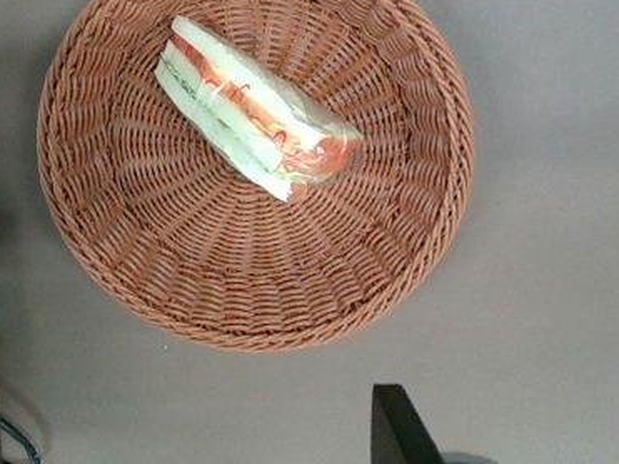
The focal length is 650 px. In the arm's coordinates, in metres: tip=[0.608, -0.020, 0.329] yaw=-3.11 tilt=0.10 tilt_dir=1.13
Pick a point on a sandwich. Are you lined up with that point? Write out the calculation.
Sandwich: at (254, 110)
Spot straight below the gripper: (270, 152)
Offset right in the image ≈ -0.010 m
Offset up in the image ≈ 0.021 m
Image right, in the arm's axes = (cos(yaw), sin(yaw)) = (cos(-3.11), sin(-3.11)) = (-1.000, -0.032)
Image up, in the arm's axes = (-sin(yaw), cos(yaw)) = (0.032, -1.000)
Move = offset right × image right + offset up × image up = -0.010 × (-1.000, -0.032) + 0.021 × (0.032, -1.000) = (0.011, -0.021) m
New position = tip + move = (0.608, -0.020) + (0.011, -0.021) = (0.619, -0.041) m
Length of the move = √(0.011² + (-0.021)²) = 0.024 m
Lined up (within 0.02 m)? 0.024 ≥ 0.02, so no
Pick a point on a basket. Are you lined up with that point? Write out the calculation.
Basket: at (107, 227)
Spot straight below the gripper: (270, 152)
Offset right in the image ≈ -0.125 m
Offset up in the image ≈ -0.079 m
Image right, in the arm's axes = (cos(yaw), sin(yaw)) = (cos(-3.11), sin(-3.11)) = (-1.000, -0.032)
Image up, in the arm's axes = (-sin(yaw), cos(yaw)) = (0.032, -1.000)
Move = offset right × image right + offset up × image up = -0.125 × (-1.000, -0.032) + (-0.079) × (0.032, -1.000) = (0.122, 0.083) m
New position = tip + move = (0.608, -0.020) + (0.122, 0.083) = (0.730, 0.063) m
Length of the move = √(0.122² + 0.083²) = 0.148 m
Lined up (within 0.02 m)? 0.148 ≥ 0.02, so no
